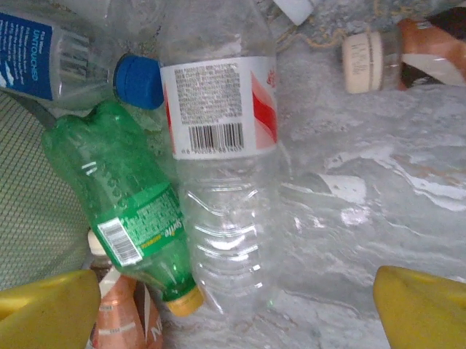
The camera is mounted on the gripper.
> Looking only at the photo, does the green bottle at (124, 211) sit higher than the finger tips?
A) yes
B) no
A) yes
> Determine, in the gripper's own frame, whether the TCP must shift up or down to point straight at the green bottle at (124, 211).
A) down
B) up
A) down
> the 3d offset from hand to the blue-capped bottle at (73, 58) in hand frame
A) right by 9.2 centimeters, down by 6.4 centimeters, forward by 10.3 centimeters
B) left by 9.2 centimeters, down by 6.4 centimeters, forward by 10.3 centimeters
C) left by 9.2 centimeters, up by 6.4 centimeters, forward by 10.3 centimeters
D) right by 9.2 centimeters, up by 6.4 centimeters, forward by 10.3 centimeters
C) left by 9.2 centimeters, up by 6.4 centimeters, forward by 10.3 centimeters
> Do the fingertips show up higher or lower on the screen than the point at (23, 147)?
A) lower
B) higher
A) lower
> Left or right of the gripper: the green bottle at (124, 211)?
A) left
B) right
A) left
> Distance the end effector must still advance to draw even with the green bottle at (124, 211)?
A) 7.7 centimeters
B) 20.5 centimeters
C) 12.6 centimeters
A) 7.7 centimeters
